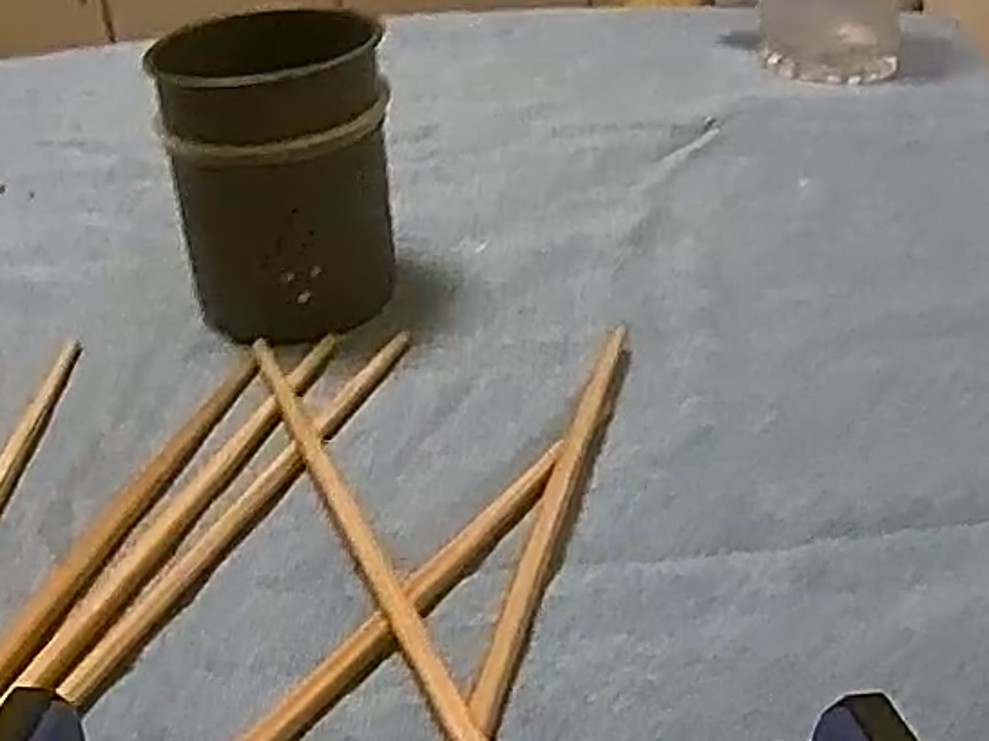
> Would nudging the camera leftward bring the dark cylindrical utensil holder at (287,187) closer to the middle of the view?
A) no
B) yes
B) yes
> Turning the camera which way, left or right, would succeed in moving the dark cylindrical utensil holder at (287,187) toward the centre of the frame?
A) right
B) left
B) left
